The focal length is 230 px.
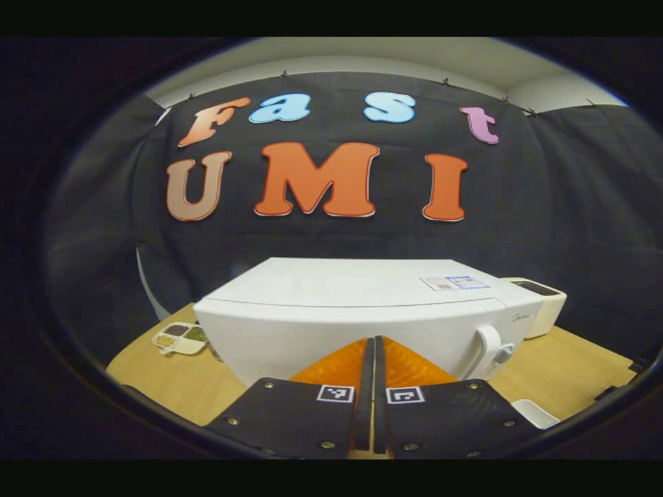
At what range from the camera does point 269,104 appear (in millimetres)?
672

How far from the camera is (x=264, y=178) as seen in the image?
2.233ft

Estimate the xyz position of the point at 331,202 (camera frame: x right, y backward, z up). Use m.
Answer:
(-0.004, -0.685, 0.164)

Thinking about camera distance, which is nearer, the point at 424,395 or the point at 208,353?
the point at 424,395

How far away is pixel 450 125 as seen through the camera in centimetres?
66.4

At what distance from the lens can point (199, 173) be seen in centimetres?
68.9

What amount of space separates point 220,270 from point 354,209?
1.776ft

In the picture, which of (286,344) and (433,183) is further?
(433,183)

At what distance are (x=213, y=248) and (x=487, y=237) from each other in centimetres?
102.7

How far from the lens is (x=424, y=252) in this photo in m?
0.702

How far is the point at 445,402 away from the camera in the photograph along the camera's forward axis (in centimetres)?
5.9

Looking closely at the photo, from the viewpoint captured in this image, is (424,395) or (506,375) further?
(506,375)

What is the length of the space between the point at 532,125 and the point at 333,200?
4.089ft

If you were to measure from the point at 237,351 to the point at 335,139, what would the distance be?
73.0 cm

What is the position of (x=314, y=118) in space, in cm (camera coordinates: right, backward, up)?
(-8.3, -66.7, 52.7)

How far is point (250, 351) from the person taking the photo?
0.180m

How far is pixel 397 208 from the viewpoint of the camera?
26.98 inches
